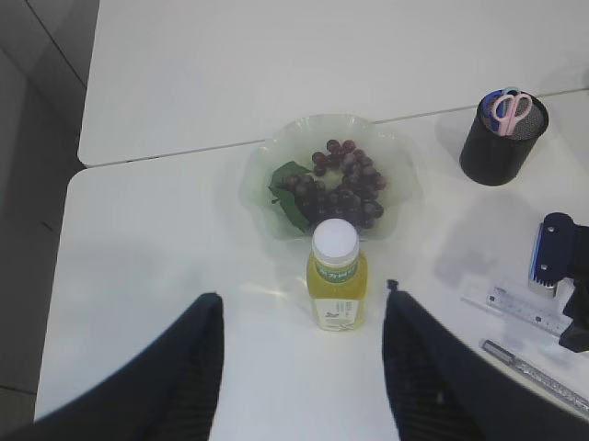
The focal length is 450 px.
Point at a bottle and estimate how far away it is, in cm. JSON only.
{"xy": [336, 266], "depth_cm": 39.4}
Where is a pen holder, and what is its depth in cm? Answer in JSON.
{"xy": [491, 158], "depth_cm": 58.6}
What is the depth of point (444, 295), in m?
0.559
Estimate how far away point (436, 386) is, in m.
0.082
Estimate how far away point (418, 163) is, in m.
0.664
